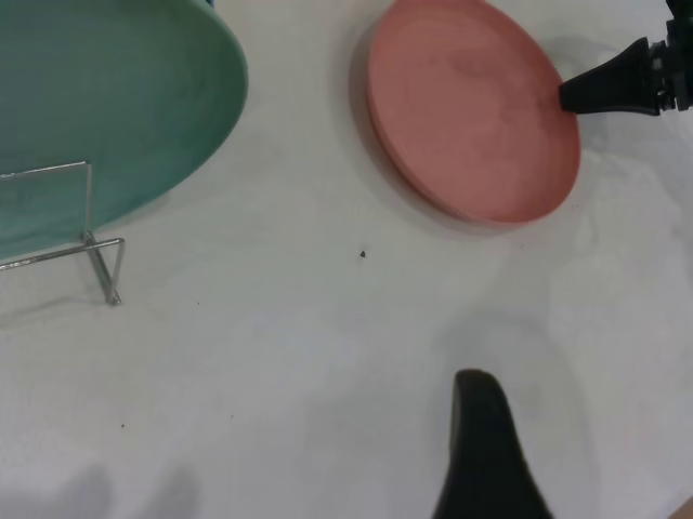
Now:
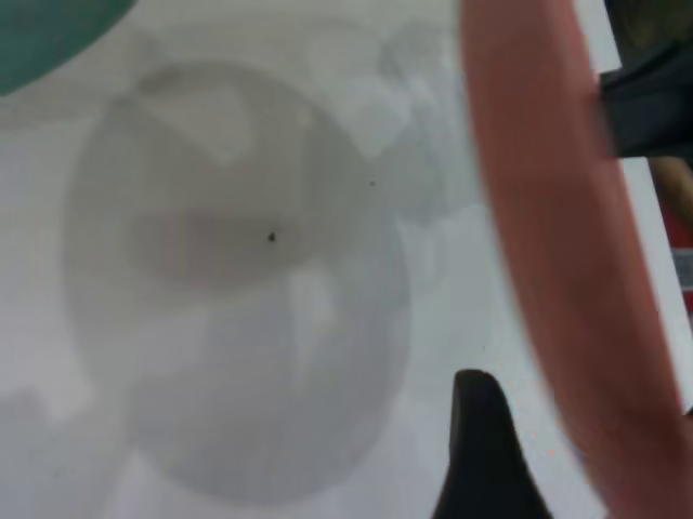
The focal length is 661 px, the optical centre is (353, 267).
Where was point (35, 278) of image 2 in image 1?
[210, 300]
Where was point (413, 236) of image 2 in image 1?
[484, 248]
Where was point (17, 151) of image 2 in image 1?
[193, 224]
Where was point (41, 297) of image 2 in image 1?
[215, 312]
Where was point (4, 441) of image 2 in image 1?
[202, 400]
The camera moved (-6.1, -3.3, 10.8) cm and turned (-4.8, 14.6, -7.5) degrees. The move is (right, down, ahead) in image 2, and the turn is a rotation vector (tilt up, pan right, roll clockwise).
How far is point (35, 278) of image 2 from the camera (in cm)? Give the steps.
Same point in image 1: (210, 300)
Lens distortion: small
With the camera's turn undone = (210, 300) rotated by (4.8, -14.6, 7.5) degrees = (20, 212)
Parallax in y = 212 - 278 = -66 px
Pixels from centre = 212 - 267 = -55 px
Depth = (focal length * move down - pixels from centre * move ahead) / parallax = (661 * (-3.3) - (-55) * 10.8) / (-66) = (-2181.3 - (-594)) / (-66) = -1587.3 / (-66) = 24.1 cm
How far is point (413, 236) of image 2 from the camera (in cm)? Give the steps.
Same point in image 1: (484, 248)
Lens distortion: small
With the camera's turn undone = (484, 248) rotated by (4.8, -14.6, 7.5) degrees = (319, 199)
Parallax in x = 319 - 413 = -94 px
Pixels from centre = 319 - 353 = -34 px
Depth = (focal length * move right - pixels from centre * move ahead) / parallax = (661 * (-6.1) - (-34) * 10.8) / (-94) = (-4032.1 - (-367.2)) / (-94) = -3664.9 / (-94) = 39.0 cm
